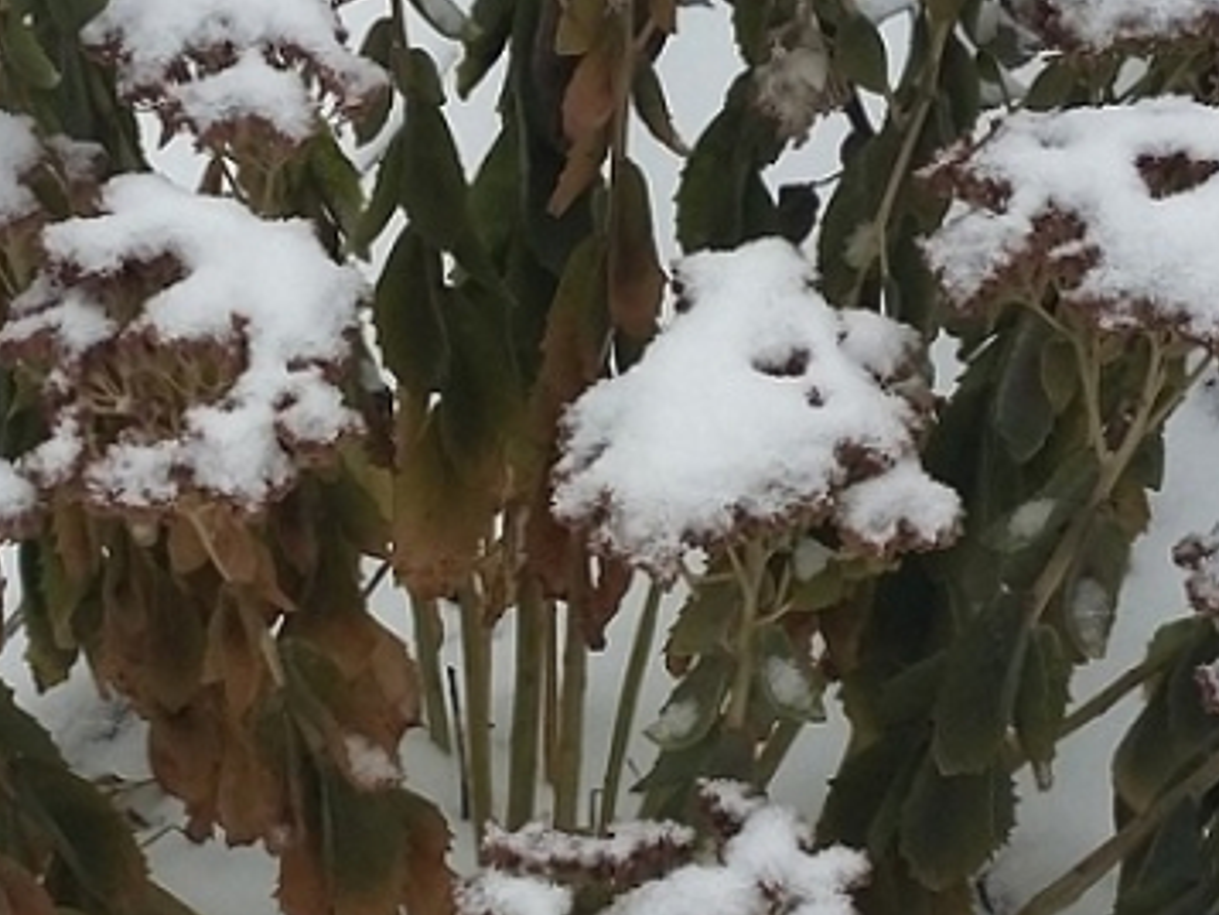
is the snow mound on plant top at [756, 421] over 4 cm wide
Yes.
